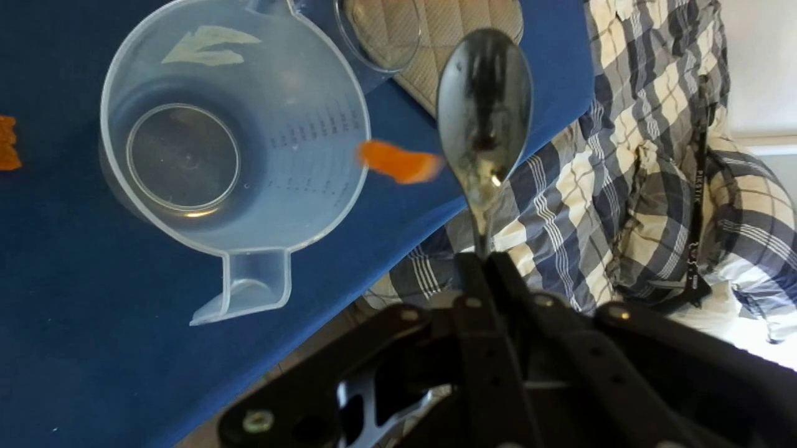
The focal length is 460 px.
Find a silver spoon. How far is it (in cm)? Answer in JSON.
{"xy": [485, 112], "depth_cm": 16.5}
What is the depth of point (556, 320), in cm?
11.8
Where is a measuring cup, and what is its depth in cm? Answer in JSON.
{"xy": [292, 205], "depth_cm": 30.8}
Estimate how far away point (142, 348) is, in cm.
30.1
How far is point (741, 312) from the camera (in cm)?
138.4
